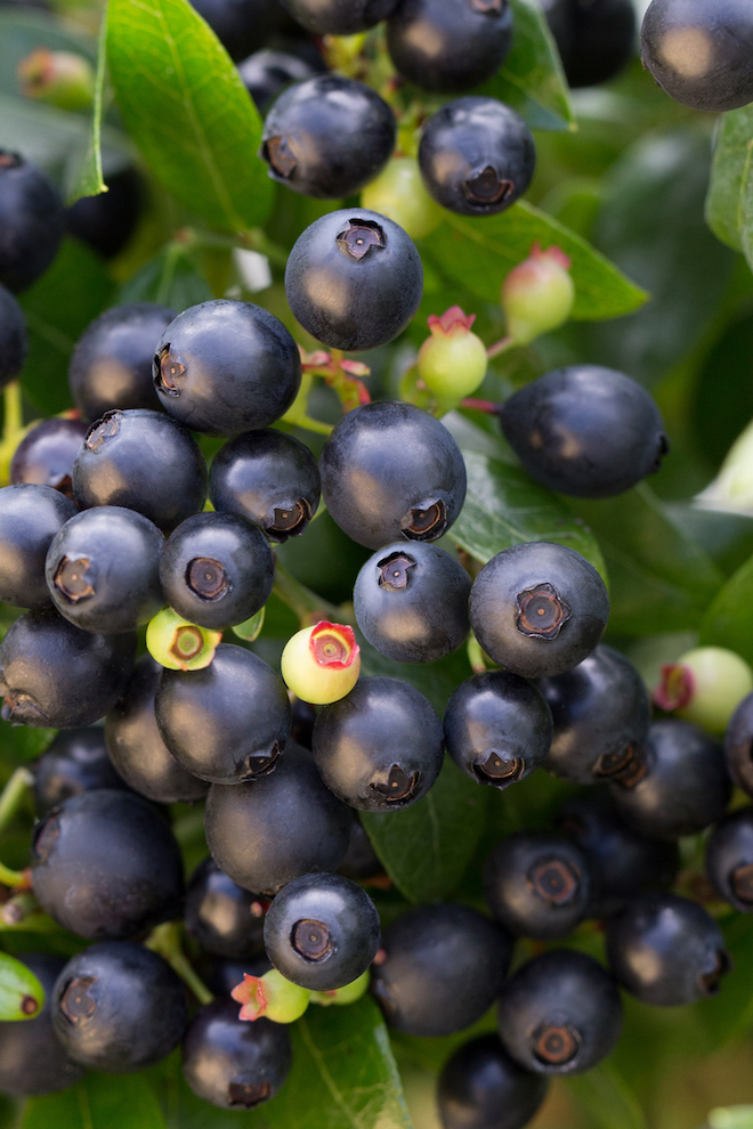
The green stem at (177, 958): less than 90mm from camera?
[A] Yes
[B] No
B
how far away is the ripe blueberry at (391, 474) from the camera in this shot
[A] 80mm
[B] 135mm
B
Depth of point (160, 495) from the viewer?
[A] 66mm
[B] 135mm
B
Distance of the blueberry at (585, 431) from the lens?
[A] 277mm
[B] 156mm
B
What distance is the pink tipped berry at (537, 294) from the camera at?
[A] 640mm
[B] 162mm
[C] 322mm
B
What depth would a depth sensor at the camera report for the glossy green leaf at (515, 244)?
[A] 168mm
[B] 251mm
A
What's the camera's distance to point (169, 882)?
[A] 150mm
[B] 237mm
A
